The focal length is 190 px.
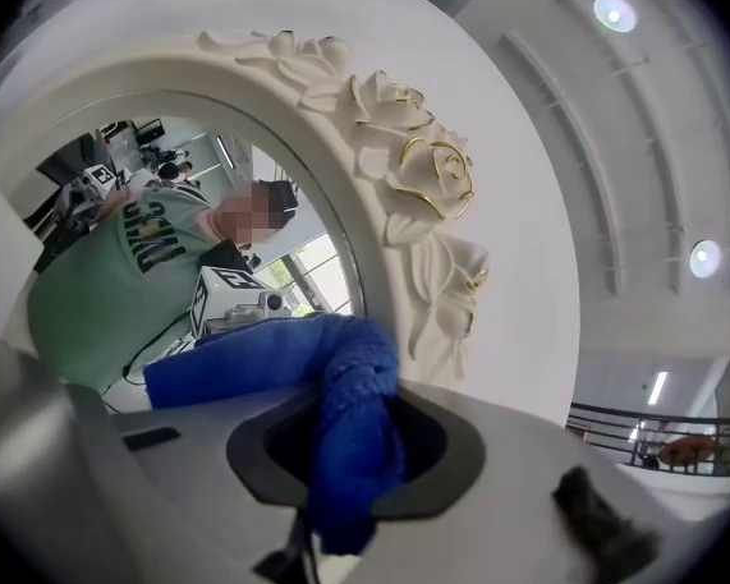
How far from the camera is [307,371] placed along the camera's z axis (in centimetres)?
10.0

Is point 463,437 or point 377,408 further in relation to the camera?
point 377,408

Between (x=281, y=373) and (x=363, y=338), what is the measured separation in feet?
0.16

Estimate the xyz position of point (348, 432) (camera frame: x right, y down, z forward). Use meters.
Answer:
(-0.006, 0.057, 0.069)

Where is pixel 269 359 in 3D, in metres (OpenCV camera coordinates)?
(-0.051, 0.037, 0.095)

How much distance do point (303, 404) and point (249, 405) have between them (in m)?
0.02

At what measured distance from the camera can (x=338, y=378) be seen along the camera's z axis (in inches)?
3.31

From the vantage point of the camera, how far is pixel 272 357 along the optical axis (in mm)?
95

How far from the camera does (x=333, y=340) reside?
104mm

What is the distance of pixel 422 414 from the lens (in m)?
0.07

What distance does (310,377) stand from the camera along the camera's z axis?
10.0 cm

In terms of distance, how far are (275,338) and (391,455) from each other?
79 millimetres

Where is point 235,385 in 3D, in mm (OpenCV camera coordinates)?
(-70, 52, 89)

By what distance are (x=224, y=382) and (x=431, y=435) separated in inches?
4.17

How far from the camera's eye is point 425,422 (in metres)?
0.07

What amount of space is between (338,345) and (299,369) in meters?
0.03

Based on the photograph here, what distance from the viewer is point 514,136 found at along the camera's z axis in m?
0.21

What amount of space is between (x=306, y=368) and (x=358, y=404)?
0.04 m

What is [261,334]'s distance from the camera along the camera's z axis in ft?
0.31
